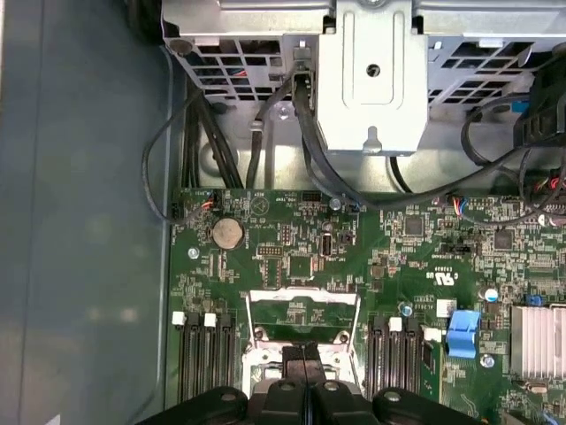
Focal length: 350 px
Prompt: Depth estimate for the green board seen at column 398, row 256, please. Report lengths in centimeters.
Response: Estimated at 23.0 cm.

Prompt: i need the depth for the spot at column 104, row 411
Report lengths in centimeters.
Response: It's 16.6 cm away.

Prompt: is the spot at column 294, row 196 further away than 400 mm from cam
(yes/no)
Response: No

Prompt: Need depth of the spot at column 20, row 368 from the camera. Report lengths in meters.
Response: Looks like 0.114 m.

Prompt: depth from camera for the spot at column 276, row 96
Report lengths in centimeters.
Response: It's about 22.7 cm away.

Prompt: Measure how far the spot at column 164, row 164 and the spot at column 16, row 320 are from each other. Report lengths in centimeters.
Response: 13.6 cm or so.

